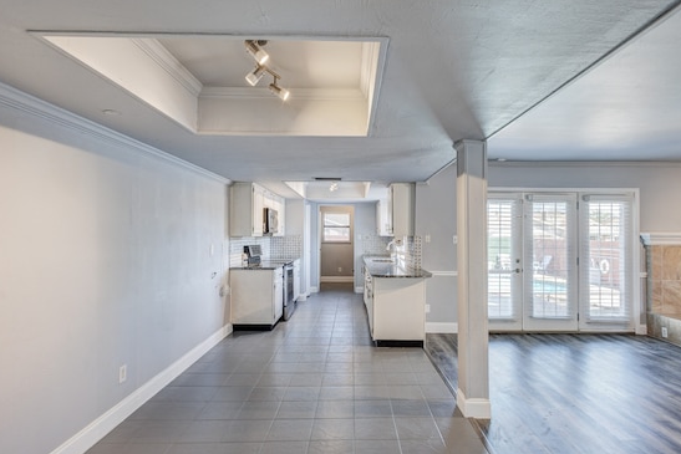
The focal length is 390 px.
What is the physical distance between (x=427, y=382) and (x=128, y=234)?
2.93m

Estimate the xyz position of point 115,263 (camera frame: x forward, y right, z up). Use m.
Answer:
(2.99, -1.67, -0.27)

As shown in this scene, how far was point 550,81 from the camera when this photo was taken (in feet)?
6.19

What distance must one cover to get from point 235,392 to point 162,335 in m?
0.88

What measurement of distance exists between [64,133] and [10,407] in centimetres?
156

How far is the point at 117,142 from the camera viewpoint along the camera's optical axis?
3.00m

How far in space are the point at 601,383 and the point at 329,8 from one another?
4.10 meters

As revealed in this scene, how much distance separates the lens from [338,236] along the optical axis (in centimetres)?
1155

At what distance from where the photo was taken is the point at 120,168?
3.05m

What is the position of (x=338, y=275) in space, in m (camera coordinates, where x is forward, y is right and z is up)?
(11.49, -0.05, -1.43)

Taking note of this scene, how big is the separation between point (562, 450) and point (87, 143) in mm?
3766

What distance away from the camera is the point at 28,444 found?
2.22 m

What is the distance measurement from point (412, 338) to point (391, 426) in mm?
2113

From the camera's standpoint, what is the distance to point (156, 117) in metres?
2.55

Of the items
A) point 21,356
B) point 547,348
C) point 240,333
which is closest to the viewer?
point 21,356

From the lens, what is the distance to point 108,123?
2.69 m

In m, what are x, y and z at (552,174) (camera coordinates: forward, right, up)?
(5.40, 3.03, 0.75)

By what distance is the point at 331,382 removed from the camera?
12.2 ft

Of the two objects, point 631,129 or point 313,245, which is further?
point 313,245

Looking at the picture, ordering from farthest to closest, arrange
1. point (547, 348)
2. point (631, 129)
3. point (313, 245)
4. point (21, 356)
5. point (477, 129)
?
point (313, 245)
point (547, 348)
point (631, 129)
point (477, 129)
point (21, 356)

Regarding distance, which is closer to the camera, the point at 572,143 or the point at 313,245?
the point at 572,143

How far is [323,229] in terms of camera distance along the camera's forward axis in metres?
11.5

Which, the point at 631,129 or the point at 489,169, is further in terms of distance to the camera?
the point at 489,169
